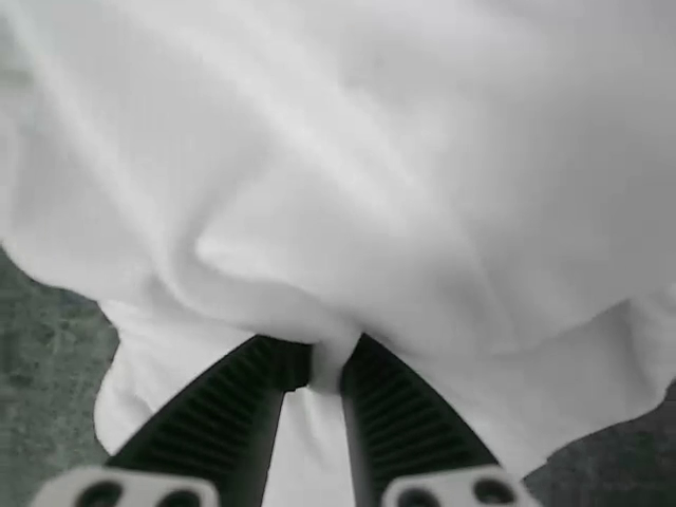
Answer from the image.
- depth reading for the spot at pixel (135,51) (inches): 4.0
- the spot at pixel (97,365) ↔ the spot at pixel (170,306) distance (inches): 1.4
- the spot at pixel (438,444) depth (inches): 3.4
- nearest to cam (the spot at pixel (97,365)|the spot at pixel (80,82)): spot at pixel (80,82)
